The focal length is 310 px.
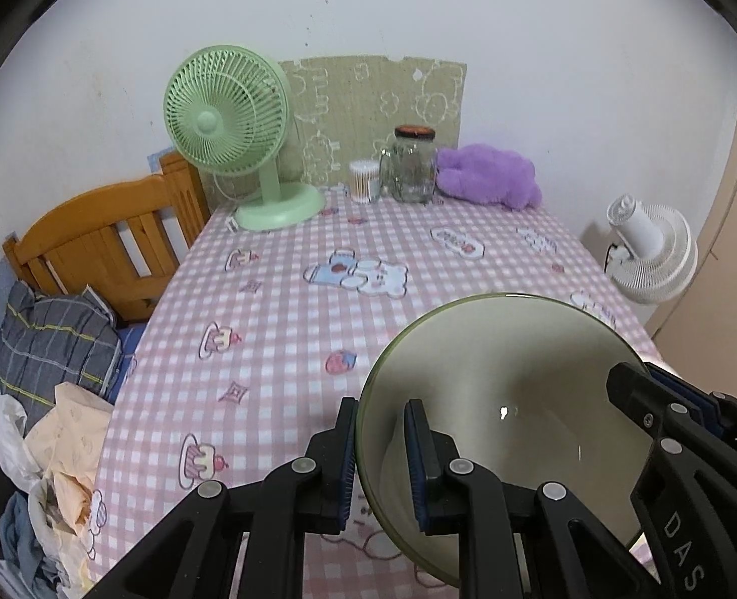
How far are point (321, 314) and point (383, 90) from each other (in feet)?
1.48

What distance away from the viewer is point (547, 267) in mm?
419

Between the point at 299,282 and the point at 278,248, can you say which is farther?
the point at 278,248

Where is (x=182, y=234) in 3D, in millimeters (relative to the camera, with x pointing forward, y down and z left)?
(648, -169, 456)

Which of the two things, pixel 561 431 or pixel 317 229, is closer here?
pixel 561 431

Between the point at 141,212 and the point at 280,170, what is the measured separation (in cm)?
35.9

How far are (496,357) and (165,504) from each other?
0.943ft

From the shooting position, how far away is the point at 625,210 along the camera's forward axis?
0.50 metres

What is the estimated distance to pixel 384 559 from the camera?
165mm

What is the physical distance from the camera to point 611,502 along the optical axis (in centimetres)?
7.4

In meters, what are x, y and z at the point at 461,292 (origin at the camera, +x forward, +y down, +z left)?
(0.372, -0.010, -0.116)

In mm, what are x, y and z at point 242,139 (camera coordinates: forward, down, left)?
(349, -218, 169)

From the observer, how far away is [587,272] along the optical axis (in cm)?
41.4

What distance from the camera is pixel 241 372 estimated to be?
11.39 inches

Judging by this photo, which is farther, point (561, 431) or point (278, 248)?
point (278, 248)

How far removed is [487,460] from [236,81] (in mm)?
445

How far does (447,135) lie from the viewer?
21.96 inches

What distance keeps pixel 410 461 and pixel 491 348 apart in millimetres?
67

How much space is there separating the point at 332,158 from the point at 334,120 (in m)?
0.09

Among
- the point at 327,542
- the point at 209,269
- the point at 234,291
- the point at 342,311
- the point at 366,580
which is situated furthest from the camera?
the point at 209,269

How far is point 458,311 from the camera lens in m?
0.12

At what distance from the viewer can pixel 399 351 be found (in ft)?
0.38

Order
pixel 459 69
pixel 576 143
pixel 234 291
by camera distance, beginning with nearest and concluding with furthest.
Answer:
pixel 234 291
pixel 459 69
pixel 576 143
